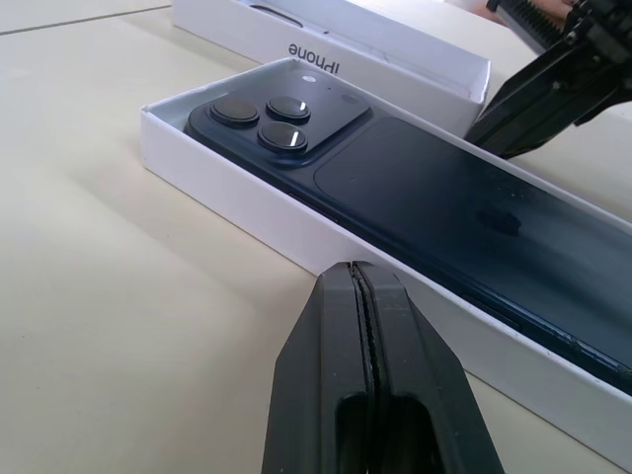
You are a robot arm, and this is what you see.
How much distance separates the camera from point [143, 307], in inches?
3.7

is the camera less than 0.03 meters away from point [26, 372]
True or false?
false

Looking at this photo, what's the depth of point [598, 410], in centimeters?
8.8

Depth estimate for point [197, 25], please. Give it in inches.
8.6

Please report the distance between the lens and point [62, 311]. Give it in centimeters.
8.9

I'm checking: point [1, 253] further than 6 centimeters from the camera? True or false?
true

